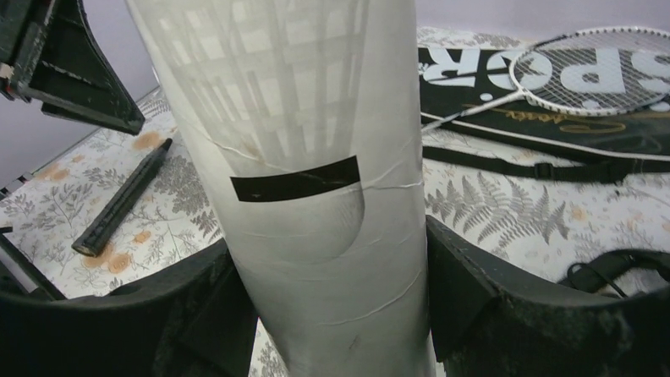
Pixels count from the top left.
Q: What's the forward offset of the thin black strap @ (609, 172) from the fingertips along the tool axis?
A: 0.176 m
Q: side-to-side offset of the tube from fingertips
A: 0.009 m left
Q: Tell me the sideways offset of the thin black strap @ (609, 172) relative to the end effector.
A: 0.288 m right
Q: How far would my fingertips travel in a straight line to get to the bag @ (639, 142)?
A: 0.423 m
Q: Estimate the distance between the camera and the tube.
A: 0.060 m
